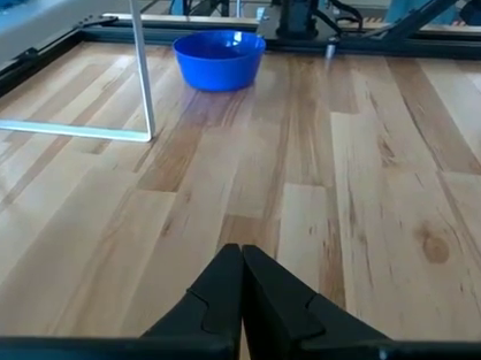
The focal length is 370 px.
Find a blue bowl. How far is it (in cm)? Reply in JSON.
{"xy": [211, 66], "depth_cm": 44.7}
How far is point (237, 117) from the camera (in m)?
0.42
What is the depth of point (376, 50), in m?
0.56
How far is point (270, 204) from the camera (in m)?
0.31
